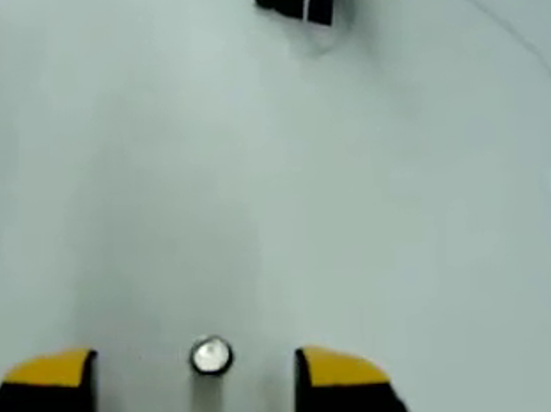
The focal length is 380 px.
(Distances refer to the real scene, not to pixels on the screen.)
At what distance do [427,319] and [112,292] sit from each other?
0.17 metres

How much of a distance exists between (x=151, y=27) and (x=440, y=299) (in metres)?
0.29

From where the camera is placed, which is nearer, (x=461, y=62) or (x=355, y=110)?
(x=355, y=110)

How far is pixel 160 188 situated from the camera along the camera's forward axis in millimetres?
203

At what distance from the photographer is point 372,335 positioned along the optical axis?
7.26 inches

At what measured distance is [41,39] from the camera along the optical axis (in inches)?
9.87

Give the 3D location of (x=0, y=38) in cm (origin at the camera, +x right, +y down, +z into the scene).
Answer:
(-24.7, -15.6, 24.7)

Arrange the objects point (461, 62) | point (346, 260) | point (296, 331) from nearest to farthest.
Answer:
point (296, 331)
point (346, 260)
point (461, 62)

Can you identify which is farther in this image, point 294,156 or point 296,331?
point 294,156

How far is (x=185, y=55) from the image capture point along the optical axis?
0.849ft

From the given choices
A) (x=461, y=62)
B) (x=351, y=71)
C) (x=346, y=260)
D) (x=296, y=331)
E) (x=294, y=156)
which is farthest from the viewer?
(x=461, y=62)

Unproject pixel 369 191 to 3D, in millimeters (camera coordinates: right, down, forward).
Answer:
(58, -8, 225)

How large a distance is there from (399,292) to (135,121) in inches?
7.56

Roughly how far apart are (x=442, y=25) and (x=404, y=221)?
0.852ft

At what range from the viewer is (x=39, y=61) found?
9.39 inches

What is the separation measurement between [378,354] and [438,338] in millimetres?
40

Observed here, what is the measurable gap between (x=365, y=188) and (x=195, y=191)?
0.10m

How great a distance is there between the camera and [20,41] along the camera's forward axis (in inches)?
9.74

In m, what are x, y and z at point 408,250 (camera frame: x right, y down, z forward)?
(0.080, 0.027, 0.211)

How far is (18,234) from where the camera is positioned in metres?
0.17

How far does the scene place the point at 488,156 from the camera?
0.26 metres

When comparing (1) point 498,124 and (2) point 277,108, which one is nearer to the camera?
(2) point 277,108

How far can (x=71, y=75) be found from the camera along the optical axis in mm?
235
